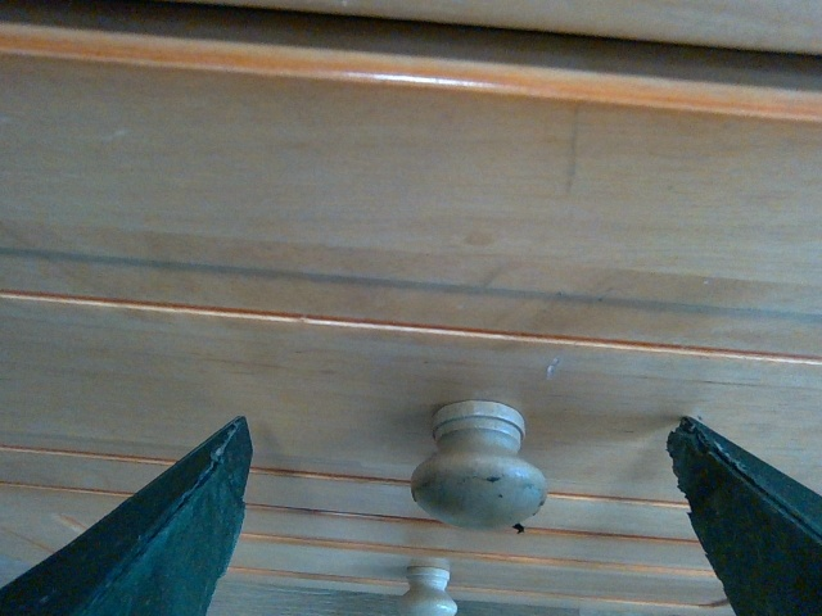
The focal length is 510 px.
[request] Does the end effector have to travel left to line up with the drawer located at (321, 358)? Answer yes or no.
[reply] Yes.
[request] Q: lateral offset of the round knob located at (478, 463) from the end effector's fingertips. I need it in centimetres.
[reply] Right by 0.3 centimeters.
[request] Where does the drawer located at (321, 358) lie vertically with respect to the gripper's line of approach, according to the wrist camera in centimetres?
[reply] Up by 2.0 centimeters.
